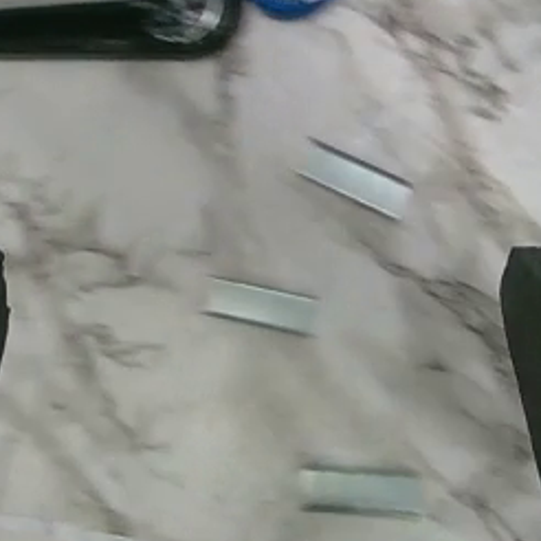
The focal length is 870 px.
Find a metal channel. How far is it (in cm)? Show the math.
Location: (282, 311)
Edge pixels: (209, 295), (312, 317)
Size in the image = √((312 − 209)² + (317 − 295)²) = 105 px
True size ≈ 3.6 cm
Distance = focal length × true size ÷ size in the image = 870 × 3.6 ÷ 105 = 29.8 cm
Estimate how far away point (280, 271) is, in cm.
28.5
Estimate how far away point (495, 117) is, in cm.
27.5
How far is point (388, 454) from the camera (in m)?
0.27
